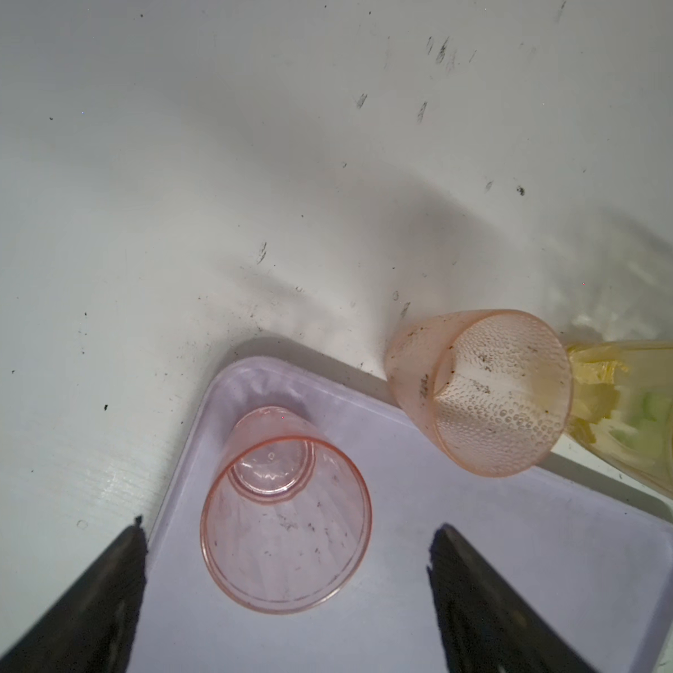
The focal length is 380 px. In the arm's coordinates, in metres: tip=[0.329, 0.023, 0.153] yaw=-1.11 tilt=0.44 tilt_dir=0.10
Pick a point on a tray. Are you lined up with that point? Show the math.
Tray: pixel (597, 562)
Spot straight below the gripper: (245, 405)
Error right in the image: about 0.257 m
Error up in the image: about -0.122 m
Image right, in the arm's axes = (cos(yaw), sin(yaw)) = (cos(-1.11), sin(-1.11)) = (0.445, -0.896)
Image up, in the arm's axes = (-sin(yaw), cos(yaw)) = (0.896, 0.445)
Move = error right * image right + error up * image up = 0.257 * (0.445, -0.896) + (-0.122) * (0.896, 0.445) = (0.005, -0.285) m
Goal = tip + move = (0.329, 0.023) + (0.005, -0.285) = (0.334, -0.262) m
Length of the move = sqrt(0.005^2 + (-0.285)^2) = 0.285 m
Lined up (within 0.02 m)? 0.285 >= 0.02, so no
